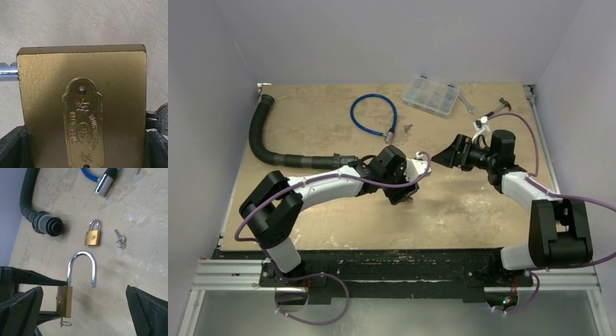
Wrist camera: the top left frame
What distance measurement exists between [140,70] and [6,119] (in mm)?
113

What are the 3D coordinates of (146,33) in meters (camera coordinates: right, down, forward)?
(0.038, -0.031, 0.187)

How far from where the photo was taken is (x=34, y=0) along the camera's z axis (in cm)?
18.9

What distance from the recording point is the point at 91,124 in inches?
5.07

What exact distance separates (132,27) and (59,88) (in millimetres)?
83

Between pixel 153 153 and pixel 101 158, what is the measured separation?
0.026 m

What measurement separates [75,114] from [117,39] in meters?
0.077

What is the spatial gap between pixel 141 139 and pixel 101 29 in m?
0.082

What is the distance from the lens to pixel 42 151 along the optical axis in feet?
0.451

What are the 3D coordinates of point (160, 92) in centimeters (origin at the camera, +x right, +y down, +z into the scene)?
(4.8, 0.5, 19.2)

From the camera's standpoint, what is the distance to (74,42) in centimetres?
19.2

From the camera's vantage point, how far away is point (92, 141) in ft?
0.435

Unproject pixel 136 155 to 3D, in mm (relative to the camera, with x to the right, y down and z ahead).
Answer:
(23, 32, 136)

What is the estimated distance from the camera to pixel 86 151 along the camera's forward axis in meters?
0.135

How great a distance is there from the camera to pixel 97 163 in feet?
0.456

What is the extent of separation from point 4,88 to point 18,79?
0.072 metres

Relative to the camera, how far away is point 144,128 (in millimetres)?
130

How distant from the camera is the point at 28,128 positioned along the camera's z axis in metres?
0.133
